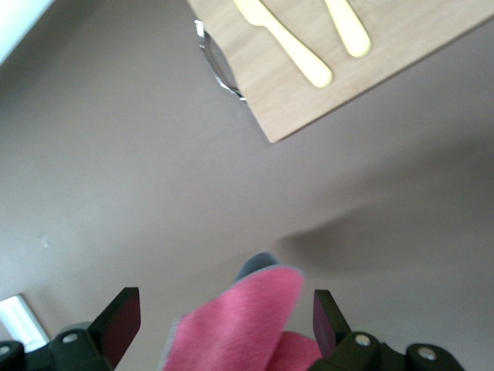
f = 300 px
Euclidean distance to the pink cloth at (234, 332) from fingertips: 0.055m
